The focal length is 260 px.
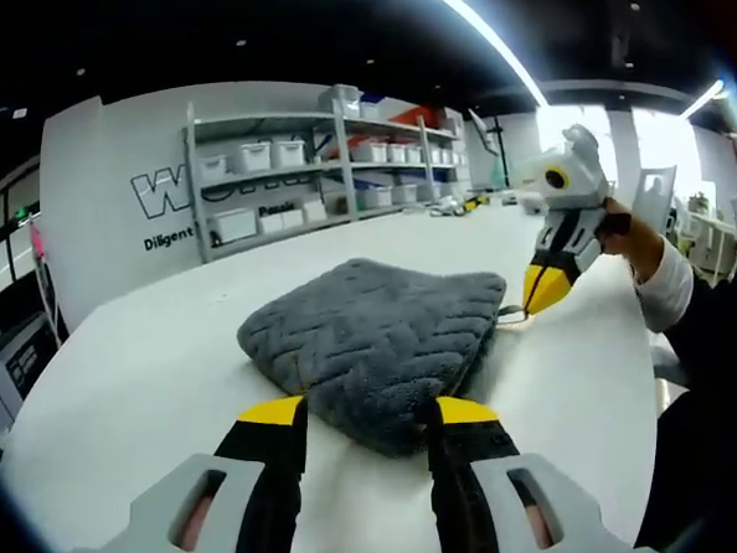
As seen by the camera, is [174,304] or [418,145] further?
[418,145]

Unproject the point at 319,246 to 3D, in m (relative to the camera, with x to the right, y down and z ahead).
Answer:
(-0.154, -0.096, 0.817)

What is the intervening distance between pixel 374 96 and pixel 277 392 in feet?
15.319

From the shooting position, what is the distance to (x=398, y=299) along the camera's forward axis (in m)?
0.207

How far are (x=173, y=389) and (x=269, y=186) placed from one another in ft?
9.863

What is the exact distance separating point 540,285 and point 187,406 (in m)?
0.331

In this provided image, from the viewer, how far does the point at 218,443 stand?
0.129 metres

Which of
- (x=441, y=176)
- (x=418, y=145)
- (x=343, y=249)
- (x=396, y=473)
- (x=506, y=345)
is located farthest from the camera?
(x=441, y=176)

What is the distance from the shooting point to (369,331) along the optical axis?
0.169m

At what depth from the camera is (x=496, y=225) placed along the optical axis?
2.613ft

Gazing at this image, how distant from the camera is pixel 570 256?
0.628 ft

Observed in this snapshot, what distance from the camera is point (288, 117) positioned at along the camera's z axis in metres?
2.209

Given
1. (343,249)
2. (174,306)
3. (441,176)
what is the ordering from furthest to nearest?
(441,176) → (343,249) → (174,306)

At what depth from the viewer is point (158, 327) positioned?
0.331 meters

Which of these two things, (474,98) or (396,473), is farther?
(474,98)

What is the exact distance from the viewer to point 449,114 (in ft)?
14.642

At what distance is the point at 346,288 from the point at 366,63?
3712mm

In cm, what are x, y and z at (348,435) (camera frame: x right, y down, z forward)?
(-1.2, 9.5, 13.7)

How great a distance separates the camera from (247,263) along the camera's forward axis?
2.413 feet

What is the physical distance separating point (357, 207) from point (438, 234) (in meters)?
2.805

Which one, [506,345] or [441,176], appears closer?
[506,345]

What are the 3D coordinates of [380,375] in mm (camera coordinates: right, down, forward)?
(7, 54, 137)

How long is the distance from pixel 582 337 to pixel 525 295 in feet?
0.241
